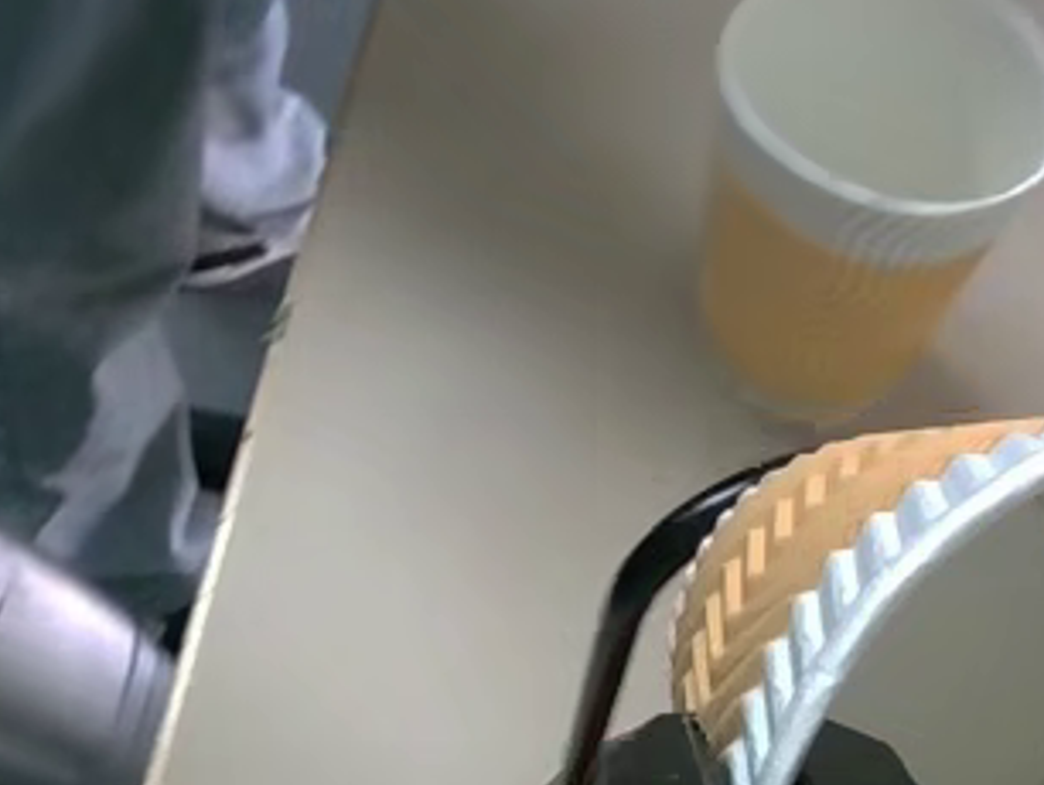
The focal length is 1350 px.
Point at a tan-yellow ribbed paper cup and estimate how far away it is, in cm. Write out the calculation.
Position in the image: (895, 100)
Endpoints: (720, 84), (973, 264)
Size in pixels = √((973 − 720)² + (264 − 84)²) = 310 px
True size ≈ 6.3 cm
Distance from the camera = focal length × true size ÷ size in pixels = 1350 × 6.3 ÷ 310 = 27.4 cm
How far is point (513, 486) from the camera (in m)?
0.306
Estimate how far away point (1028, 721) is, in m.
0.154
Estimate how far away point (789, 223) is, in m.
0.270
